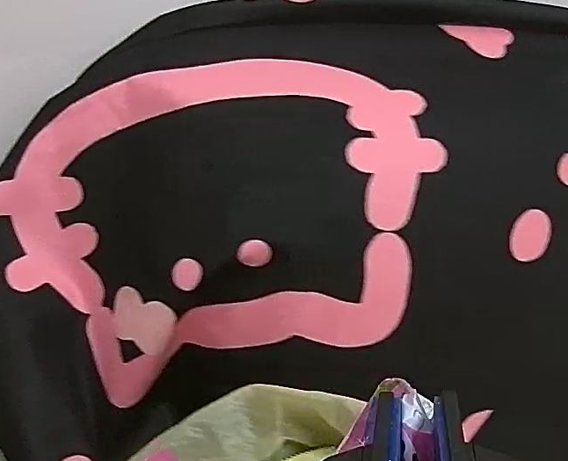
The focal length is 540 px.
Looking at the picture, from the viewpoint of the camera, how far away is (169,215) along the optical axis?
0.347 metres

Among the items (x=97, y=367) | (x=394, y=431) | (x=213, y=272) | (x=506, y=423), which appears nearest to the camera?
(x=394, y=431)

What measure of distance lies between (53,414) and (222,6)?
30.9cm

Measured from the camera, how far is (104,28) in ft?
1.228

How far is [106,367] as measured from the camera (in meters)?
0.366

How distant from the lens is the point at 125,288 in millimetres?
360

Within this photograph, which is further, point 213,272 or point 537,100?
point 537,100

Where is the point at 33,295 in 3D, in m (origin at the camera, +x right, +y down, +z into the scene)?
(-0.178, 0.041, 0.351)

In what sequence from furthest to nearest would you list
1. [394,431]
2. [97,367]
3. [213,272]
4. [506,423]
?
[506,423], [97,367], [213,272], [394,431]

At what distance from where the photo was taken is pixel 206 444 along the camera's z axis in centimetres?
27.8

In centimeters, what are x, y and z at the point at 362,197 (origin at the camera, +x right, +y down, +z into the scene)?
(5.1, -2.2, 35.0)

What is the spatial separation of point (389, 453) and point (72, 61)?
377mm

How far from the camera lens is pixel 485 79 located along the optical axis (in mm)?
406

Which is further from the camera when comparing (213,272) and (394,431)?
(213,272)

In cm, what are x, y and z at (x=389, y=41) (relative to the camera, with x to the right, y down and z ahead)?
(7.7, -14.9, 40.1)

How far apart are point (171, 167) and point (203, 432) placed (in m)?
0.166

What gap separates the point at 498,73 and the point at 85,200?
1.103ft

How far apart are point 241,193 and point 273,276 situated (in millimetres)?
56

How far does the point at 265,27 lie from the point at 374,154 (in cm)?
12.9

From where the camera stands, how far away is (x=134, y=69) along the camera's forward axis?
0.358m

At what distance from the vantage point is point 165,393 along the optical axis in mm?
389

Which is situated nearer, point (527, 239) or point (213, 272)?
point (213, 272)

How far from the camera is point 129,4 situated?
0.373m
